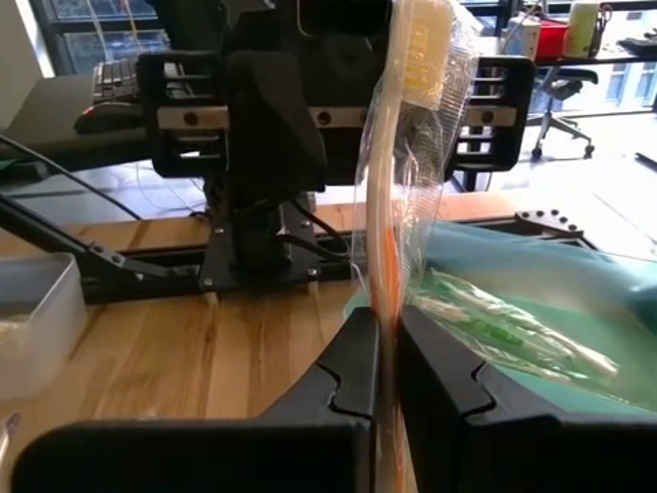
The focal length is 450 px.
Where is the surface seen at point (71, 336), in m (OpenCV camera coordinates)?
(-0.237, 0.083, 0.419)

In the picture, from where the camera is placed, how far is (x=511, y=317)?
1.287ft

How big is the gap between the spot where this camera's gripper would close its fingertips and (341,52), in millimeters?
151

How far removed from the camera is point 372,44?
0.700ft

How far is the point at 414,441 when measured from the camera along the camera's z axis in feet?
0.268

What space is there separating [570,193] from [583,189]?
0.121m

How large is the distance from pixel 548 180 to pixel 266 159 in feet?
9.421

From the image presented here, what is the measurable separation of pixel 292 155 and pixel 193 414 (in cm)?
25.5

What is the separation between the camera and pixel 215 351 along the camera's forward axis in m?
0.408

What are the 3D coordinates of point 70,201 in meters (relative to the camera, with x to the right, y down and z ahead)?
(-1.441, -0.250, 2.532)

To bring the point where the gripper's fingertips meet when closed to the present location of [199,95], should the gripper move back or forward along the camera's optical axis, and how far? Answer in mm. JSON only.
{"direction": "forward", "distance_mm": 95}

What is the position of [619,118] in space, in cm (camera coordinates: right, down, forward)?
(237.7, -104.7, 349.1)

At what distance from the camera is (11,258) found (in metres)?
0.429

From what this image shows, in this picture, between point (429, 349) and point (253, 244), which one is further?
point (253, 244)

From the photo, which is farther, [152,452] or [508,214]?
[508,214]

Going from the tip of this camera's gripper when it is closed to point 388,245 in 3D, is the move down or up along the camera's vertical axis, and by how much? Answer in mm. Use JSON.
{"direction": "up", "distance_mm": 18}

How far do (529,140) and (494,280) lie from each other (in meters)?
3.143

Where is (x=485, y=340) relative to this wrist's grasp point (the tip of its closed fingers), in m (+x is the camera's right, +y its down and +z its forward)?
(0.123, 0.064, 0.277)

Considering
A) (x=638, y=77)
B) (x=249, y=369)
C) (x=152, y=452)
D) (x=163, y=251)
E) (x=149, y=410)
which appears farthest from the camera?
(x=638, y=77)

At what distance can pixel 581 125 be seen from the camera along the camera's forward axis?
11.188 feet

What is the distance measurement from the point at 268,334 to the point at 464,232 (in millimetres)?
230

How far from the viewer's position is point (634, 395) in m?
0.342

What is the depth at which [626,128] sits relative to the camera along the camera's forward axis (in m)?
3.310

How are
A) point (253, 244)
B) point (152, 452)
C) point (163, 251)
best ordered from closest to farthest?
point (152, 452), point (253, 244), point (163, 251)

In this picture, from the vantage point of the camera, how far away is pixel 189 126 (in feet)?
0.671

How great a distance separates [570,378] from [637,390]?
6.2cm

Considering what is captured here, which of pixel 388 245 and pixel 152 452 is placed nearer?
pixel 152 452
